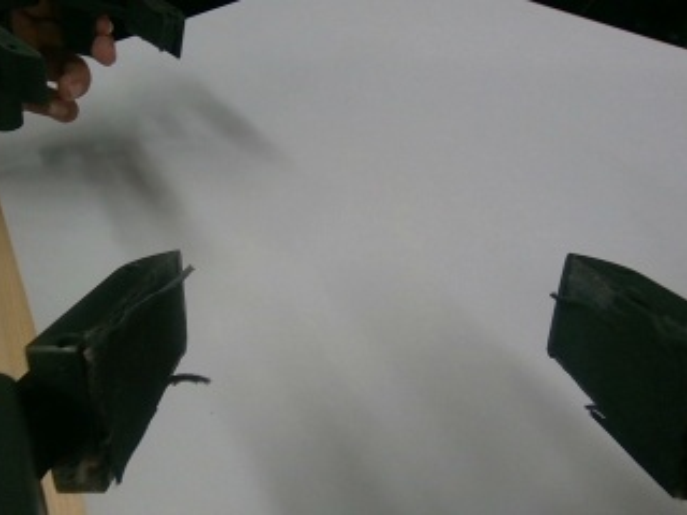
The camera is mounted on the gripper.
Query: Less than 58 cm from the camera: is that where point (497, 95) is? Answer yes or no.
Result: Yes.
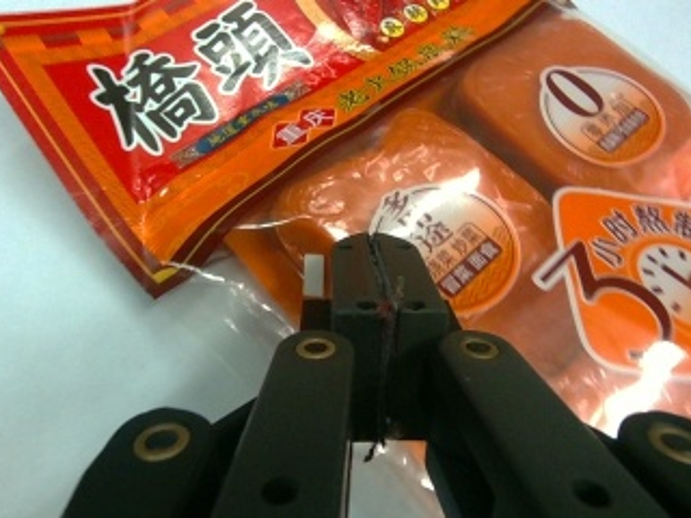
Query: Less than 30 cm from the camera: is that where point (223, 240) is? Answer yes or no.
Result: Yes.
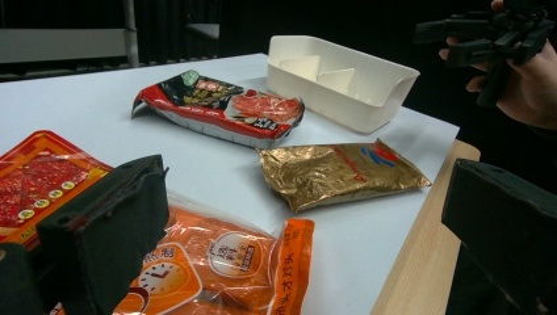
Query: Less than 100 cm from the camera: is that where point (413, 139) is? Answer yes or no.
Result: Yes.
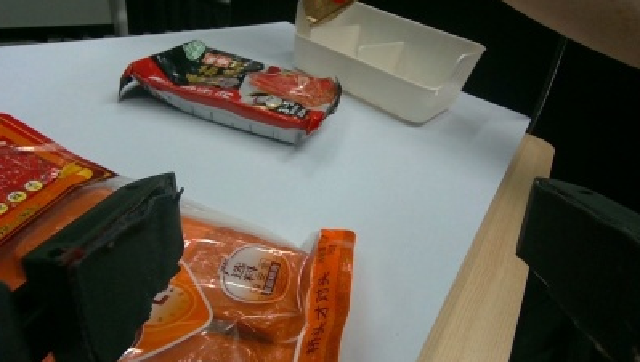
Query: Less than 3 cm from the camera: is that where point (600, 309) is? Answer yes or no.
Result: No.
